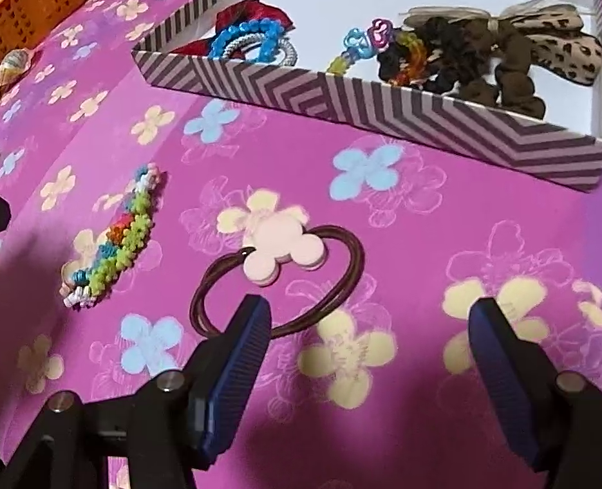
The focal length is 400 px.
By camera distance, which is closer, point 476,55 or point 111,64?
point 476,55

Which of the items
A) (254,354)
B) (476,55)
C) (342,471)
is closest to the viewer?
(254,354)

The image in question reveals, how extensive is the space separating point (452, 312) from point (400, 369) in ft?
0.101

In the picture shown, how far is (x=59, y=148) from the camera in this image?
0.287 m

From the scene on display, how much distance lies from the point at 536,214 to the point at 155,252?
0.190 meters

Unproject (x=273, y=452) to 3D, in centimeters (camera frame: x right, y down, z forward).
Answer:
(-1.3, 8.0, 13.7)

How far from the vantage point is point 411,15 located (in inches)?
8.44

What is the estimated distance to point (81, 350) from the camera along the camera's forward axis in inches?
7.14

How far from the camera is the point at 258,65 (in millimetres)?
201

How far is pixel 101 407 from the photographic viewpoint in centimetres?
7.9

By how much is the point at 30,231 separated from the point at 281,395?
0.224 metres

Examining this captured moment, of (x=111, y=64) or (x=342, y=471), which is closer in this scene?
(x=342, y=471)

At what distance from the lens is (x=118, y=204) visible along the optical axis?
22.8cm

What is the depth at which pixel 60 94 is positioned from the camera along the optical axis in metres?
0.350

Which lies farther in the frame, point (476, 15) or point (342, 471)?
point (476, 15)

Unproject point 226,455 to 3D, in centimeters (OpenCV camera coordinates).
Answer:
(-3.3, 8.5, 14.0)

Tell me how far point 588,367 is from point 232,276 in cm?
15.8

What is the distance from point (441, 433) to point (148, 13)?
0.506 metres

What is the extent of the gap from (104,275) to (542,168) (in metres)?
0.225

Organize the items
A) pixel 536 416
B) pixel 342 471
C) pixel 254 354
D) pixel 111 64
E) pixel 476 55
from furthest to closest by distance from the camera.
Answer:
pixel 111 64 → pixel 476 55 → pixel 342 471 → pixel 254 354 → pixel 536 416

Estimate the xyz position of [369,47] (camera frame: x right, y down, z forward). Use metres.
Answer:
(0.042, -0.130, 0.235)

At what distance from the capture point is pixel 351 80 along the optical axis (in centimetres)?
17.5

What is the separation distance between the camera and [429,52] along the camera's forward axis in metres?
0.211
